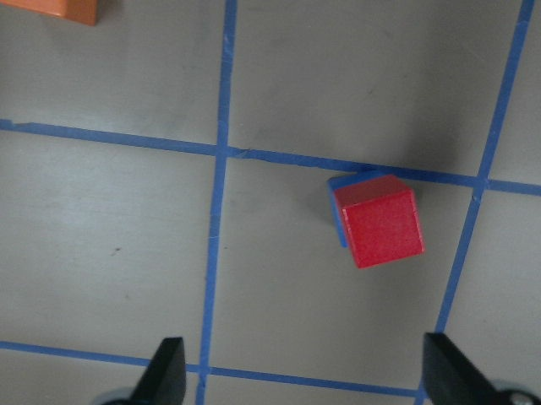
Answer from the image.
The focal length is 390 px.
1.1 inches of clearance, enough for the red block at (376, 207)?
No.
